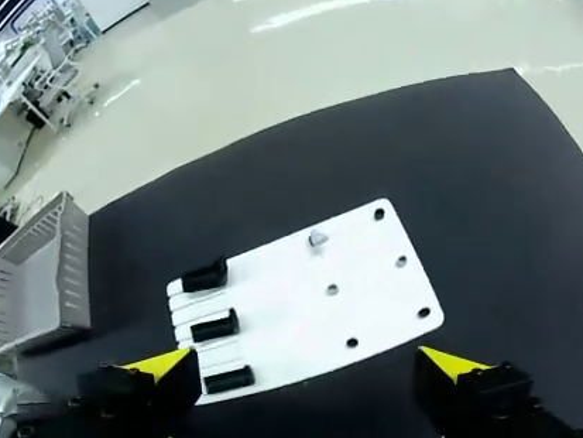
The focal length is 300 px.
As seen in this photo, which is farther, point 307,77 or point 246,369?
point 307,77

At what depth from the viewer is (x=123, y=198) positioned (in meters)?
0.464

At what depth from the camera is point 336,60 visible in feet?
5.392

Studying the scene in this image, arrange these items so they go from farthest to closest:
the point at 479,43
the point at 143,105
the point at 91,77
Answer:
1. the point at 91,77
2. the point at 143,105
3. the point at 479,43

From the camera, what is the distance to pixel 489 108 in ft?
1.243

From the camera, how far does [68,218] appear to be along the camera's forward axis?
1.329ft

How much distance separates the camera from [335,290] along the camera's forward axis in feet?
1.008

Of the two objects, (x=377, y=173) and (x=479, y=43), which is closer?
(x=377, y=173)

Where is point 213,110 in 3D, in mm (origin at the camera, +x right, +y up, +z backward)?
(-477, 663, -1701)

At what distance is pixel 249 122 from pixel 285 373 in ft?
4.827

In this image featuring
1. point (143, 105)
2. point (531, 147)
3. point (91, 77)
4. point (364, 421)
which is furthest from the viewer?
point (91, 77)

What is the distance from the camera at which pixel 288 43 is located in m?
1.863

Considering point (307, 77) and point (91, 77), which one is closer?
point (307, 77)

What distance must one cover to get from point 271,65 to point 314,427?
6.403 feet

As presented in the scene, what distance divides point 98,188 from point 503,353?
7.098 ft

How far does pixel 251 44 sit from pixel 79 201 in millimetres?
1675

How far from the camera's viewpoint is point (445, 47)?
4.944 ft

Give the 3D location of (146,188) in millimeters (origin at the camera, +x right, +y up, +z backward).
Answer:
(-242, 55, -456)

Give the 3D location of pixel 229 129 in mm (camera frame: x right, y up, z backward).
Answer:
(-346, 498, -1581)

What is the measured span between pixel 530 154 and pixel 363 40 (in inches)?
68.98

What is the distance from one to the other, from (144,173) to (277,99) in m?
0.880

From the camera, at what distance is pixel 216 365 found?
30.2cm

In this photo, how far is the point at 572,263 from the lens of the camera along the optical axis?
0.830ft
